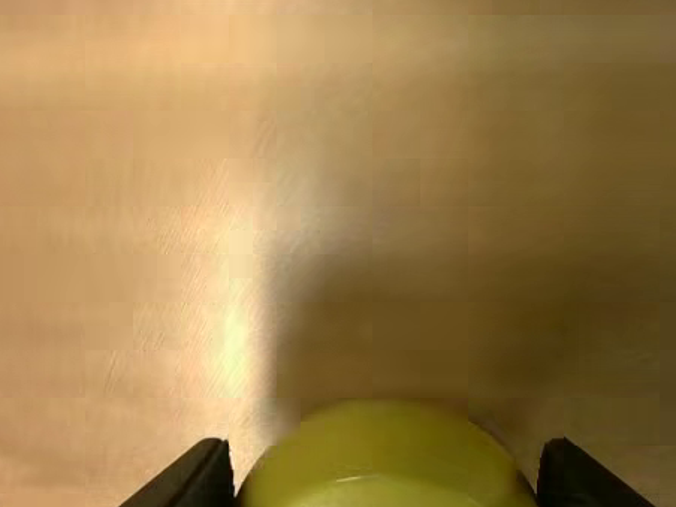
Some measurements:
**How far into the scene is the point at [129, 335], counting from the camera? In centimeters, please.**
11.4 centimeters, roughly.

**Looking at this photo, what's the depth of the point at [437, 316]? In centimeters, please.**
I'd estimate 10.6 centimeters.

**the depth at the point at [642, 344]? In centimeters, please.**
It's roughly 10.2 centimeters from the lens.

**Please determine how far apart the point at [437, 316] and the point at [642, 344] are. In centimeters, please.**
Around 3.8 centimeters, point to point.

**What depth does the camera see the point at [169, 412] at? In centimeters, please.**
11.6 centimeters or so.

